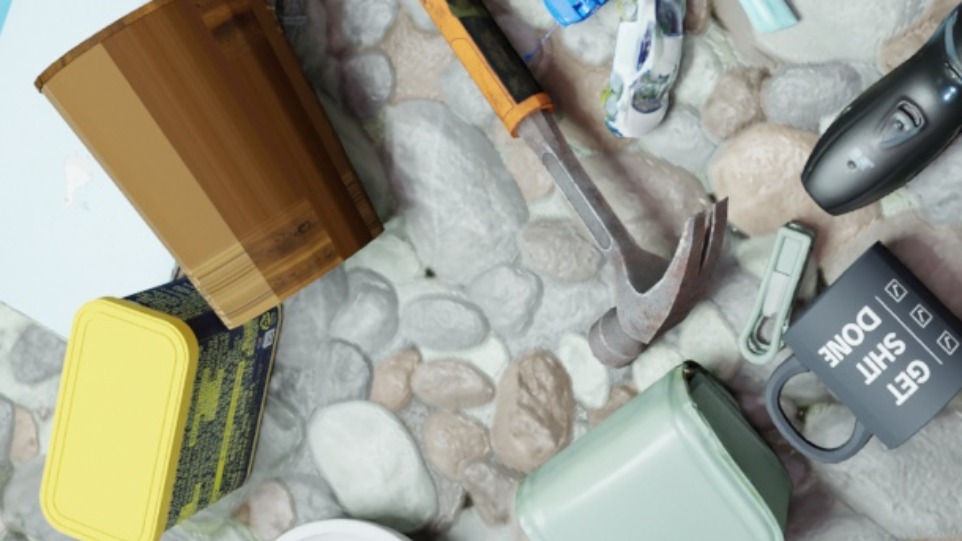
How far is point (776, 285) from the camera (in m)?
0.76
